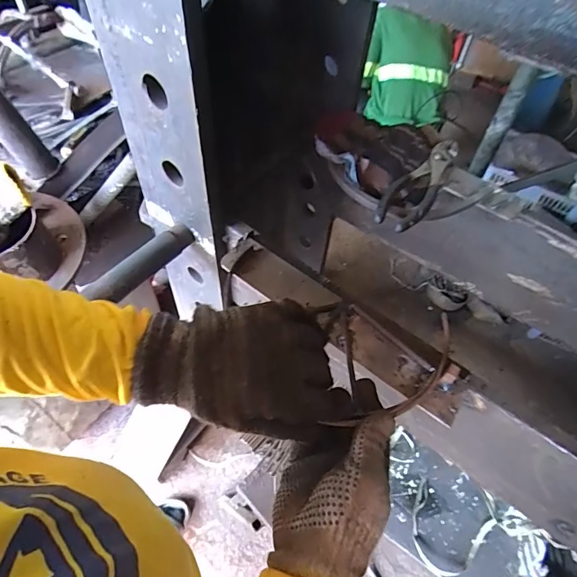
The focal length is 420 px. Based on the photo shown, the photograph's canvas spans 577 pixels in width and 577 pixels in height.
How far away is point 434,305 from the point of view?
61.34 inches

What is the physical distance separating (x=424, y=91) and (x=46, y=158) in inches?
50.53

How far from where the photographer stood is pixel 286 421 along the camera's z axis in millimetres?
322

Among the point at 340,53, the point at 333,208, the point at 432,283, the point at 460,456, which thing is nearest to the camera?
the point at 460,456

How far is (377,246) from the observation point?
5.559 feet

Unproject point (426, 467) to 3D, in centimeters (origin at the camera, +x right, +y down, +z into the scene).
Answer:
(29.1, 37.9, 89.3)

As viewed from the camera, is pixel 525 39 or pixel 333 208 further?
pixel 333 208

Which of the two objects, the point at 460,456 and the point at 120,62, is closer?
the point at 120,62

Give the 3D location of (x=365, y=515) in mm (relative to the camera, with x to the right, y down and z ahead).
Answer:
(54, 160, 297)

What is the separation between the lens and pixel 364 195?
52.5 cm

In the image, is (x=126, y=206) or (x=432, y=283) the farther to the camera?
(x=432, y=283)

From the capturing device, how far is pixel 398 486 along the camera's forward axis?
874 mm

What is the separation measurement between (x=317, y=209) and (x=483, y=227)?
338mm

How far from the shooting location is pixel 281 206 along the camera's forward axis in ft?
2.591

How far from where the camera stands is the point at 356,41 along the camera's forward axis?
21.45 inches

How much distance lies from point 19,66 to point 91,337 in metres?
0.793

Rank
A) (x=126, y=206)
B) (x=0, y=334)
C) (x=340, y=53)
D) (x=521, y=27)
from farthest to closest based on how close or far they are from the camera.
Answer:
(x=126, y=206), (x=340, y=53), (x=0, y=334), (x=521, y=27)

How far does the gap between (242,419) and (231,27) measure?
1.678 ft

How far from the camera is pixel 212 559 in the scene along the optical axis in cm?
111.2

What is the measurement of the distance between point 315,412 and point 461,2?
0.290 m

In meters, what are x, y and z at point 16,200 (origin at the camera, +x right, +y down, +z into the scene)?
(-0.333, -0.108, 0.518)

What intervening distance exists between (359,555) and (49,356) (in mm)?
260

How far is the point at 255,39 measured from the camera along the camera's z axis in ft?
1.913
